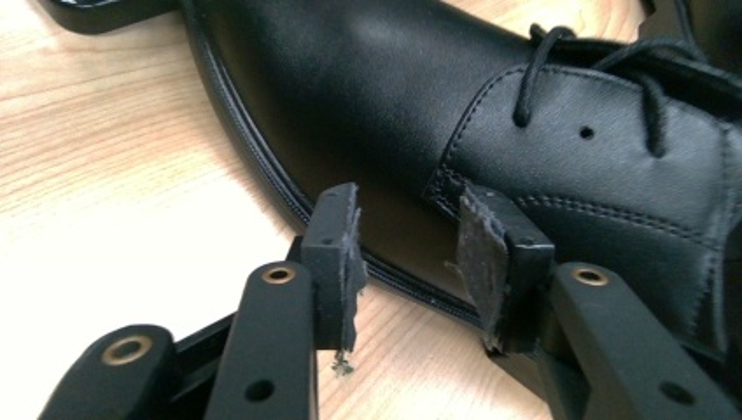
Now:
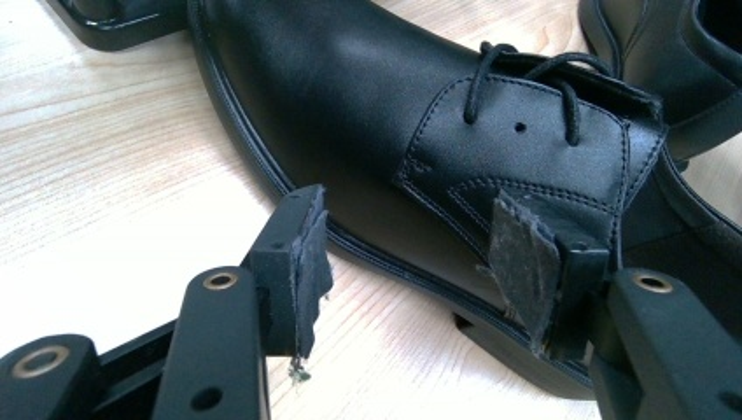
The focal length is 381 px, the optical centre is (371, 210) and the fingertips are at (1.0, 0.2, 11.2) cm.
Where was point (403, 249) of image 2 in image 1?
[431, 273]
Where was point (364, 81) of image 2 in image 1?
[389, 72]
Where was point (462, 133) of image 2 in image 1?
[512, 139]
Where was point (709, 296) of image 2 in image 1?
out of view
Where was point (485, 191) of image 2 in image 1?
[540, 211]
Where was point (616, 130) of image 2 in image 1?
[714, 137]
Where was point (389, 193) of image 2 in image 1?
[417, 209]
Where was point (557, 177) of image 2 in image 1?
[634, 197]
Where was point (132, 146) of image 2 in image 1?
[114, 146]
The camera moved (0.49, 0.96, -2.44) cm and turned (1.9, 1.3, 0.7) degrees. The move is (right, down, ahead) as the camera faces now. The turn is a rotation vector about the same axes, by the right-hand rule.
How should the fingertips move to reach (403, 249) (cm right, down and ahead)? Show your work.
In image 1: (431, 273)
Lens distortion: small
Without the rotation = (431, 273) rotated by (-1.9, -1.3, -0.7) degrees = (423, 285)
Parallax in y = 285 - 249 = 36 px
Pixels from centre = 285 - 210 = 75 px
Depth = (focal length × move down - pixels from centre × move ahead) / parallax = (381 × 0.96 - 75 × (-2.44)) / 36 = (365.76 - (-183)) / 36 = 548.76 / 36 = 15.2 cm
Right of the camera = (x - centre x) × depth / focal length = (403 - 371) × 15.2 / 381 = 1.3 cm
Down from the camera = (y - centre y) × depth / focal length = (249 - 210) × 15.2 / 381 = 1.6 cm
From the fingertips = (right, down, depth) - fingertips = (1.3, 1.6, 15.2) - (1.0, 0.2, 11.2) = (0.3, 1.4, 4.0) cm
Between the fingers? no
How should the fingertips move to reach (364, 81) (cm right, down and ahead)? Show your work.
In image 1: (389, 72)
Lens distortion: small
Without the rotation = (389, 72) rotated by (-1.9, -1.3, -0.7) degrees = (379, 86)
Parallax in x = 379 - 364 = 15 px
Pixels from centre = 379 - 371 = 8 px
Depth = (focal length × move right - pixels from centre × move ahead) / parallax = (381 × 0.49 - 8 × (-2.44)) / 15 = (186.69 - (-19.52)) / 15 = 206.21 / 15 = 13.7 cm
Right of the camera = (x - centre x) × depth / focal length = (364 - 371) × 13.7 / 381 = -0.3 cm
Down from the camera = (y - centre y) × depth / focal length = (81 - 210) × 13.7 / 381 = -4.6 cm
From the fingertips = (right, down, depth) - fingertips = (-0.3, -4.6, 13.7) - (1.0, 0.2, 11.2) = (-1.3, -4.8, 2.5) cm
Between the fingers? no
